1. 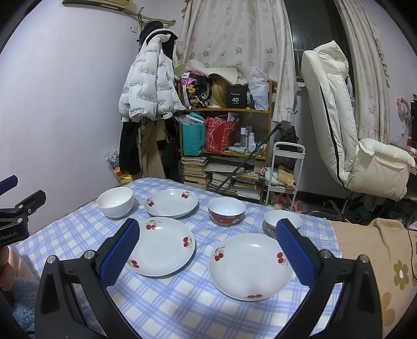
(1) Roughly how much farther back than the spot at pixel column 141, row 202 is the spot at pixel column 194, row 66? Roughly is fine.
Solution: roughly 617 millimeters
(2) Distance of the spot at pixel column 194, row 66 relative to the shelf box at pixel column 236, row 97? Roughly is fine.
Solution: roughly 539 millimeters
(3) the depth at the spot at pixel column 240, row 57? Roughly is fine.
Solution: roughly 1059 millimeters
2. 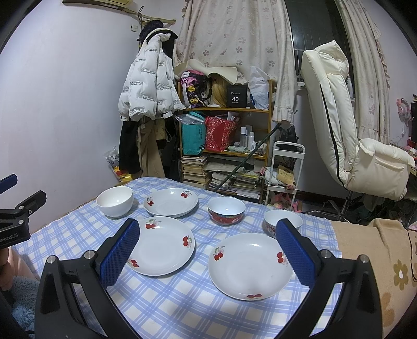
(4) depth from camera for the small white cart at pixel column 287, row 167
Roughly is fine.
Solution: roughly 1054 millimeters
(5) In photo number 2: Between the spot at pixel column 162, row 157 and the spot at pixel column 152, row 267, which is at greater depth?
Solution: the spot at pixel column 162, row 157
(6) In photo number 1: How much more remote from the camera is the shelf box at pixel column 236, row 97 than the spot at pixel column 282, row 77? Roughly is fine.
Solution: roughly 213 millimeters
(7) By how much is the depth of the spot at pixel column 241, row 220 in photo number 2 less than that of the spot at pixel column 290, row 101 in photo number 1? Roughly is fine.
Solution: 383 millimeters
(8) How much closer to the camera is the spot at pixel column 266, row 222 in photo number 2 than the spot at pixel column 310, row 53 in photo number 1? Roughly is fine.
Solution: 142 millimeters
